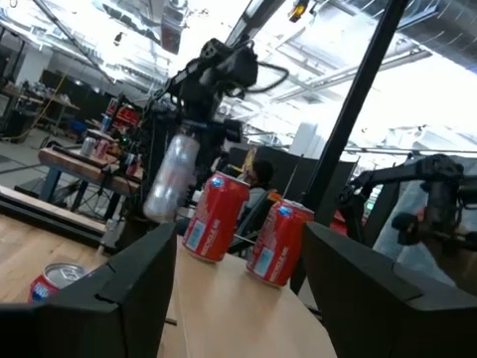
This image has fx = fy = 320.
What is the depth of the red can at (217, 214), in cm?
44.9
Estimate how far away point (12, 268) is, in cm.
50.7
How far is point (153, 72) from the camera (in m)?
5.359
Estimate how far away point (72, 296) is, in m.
0.059
